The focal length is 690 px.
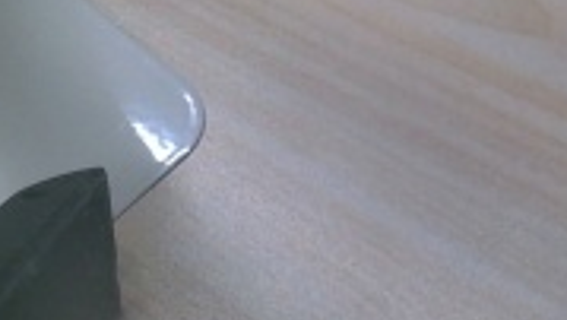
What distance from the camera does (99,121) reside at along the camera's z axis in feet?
0.40

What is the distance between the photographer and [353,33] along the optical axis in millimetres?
126

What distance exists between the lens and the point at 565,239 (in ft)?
0.34

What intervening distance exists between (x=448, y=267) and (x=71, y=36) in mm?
79

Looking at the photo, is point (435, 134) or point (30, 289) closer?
point (30, 289)

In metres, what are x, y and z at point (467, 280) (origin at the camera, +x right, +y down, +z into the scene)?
(0.028, 0.018, 0.102)

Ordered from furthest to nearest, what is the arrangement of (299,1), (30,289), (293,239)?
(299,1)
(293,239)
(30,289)

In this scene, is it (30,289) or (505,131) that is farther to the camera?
(505,131)

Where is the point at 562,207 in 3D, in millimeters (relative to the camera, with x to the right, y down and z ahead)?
(45, 8, 107)

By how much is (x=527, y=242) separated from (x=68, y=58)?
0.281 feet

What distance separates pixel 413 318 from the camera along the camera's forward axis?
0.10 meters

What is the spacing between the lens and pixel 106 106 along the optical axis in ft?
0.40

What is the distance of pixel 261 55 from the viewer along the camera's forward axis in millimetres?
125

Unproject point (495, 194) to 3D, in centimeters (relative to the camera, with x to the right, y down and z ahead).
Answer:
(3.4, 0.6, 10.9)

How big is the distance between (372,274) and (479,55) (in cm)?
4.6

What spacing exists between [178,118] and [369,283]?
43 mm

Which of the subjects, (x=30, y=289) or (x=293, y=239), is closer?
(x=30, y=289)

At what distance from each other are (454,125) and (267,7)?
42mm

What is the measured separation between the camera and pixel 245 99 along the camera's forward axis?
121mm

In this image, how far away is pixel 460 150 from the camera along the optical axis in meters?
0.11

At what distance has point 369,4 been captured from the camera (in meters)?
0.13

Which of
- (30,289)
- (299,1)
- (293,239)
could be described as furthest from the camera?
(299,1)

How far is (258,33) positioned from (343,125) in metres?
0.03
